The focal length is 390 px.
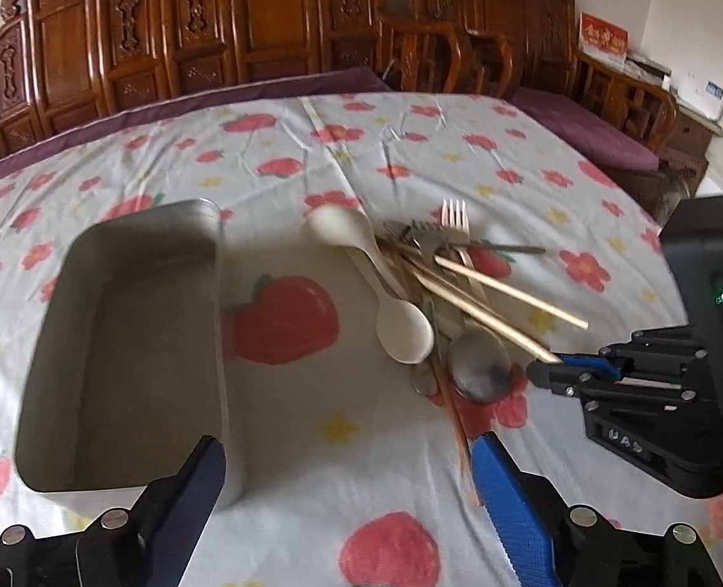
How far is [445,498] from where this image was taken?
0.179 metres

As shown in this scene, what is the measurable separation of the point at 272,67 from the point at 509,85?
73.4cm

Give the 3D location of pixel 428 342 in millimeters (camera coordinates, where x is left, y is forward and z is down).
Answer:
(-40, 224, 28)

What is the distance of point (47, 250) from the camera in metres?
0.313

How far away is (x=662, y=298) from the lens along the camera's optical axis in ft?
0.999

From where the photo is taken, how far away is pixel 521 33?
1143mm

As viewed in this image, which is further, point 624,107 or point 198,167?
point 624,107

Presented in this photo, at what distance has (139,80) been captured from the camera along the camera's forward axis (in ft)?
3.144

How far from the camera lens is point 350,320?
0.261m

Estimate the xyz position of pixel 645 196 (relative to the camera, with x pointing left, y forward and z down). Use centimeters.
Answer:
(-93.2, 100.6, -35.0)

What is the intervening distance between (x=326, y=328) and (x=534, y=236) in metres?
0.226

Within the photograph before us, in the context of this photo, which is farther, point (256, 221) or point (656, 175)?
point (656, 175)

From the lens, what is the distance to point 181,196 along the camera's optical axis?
14.59 inches

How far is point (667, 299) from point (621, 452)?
10.51 inches

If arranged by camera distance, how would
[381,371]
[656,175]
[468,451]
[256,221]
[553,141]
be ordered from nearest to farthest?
1. [468,451]
2. [381,371]
3. [256,221]
4. [553,141]
5. [656,175]

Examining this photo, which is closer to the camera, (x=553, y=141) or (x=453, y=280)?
(x=453, y=280)

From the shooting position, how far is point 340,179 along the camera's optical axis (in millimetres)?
394

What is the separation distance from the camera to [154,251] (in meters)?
0.281

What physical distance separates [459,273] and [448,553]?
20.0cm

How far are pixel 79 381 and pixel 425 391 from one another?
23.0 centimetres

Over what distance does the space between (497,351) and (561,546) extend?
181 mm

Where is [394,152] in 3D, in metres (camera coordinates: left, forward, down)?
(-0.040, 0.449, -0.171)

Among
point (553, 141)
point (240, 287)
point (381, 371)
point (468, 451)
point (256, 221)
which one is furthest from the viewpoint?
point (553, 141)
